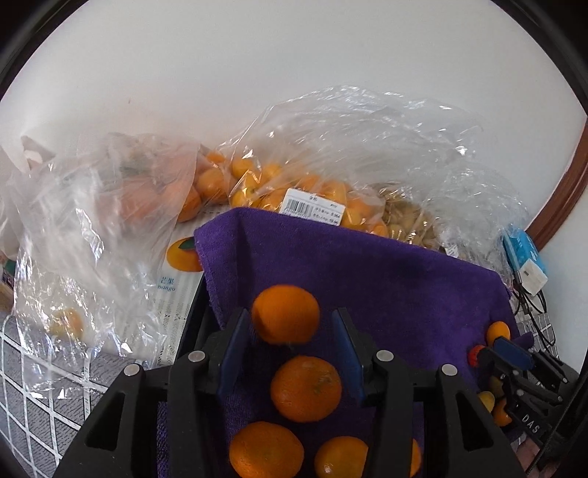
Question: distance from camera to the spot at pixel x=110, y=330?
Answer: 0.113 m.

Question: Estimate the camera's range to the spot at pixel x=331, y=345.
Answer: 0.150 m.

Question: I'm wondering how far the spot at pixel x=331, y=345 is from the spot at pixel x=355, y=137.
Answer: 0.204 m.

Question: I want to know how far the spot at pixel x=355, y=137 is from the camera.
Answer: 0.213 m.

Question: Compute the depth of the spot at pixel x=215, y=182 in camera coordinates.
Answer: 0.210 m.

Question: camera to the spot at pixel x=396, y=375 distance pls
Answer: 0.065 m.

Question: Compared with the spot at pixel x=114, y=164, is the spot at pixel x=146, y=118 closer to the camera? Reply YES or NO.
Answer: NO.

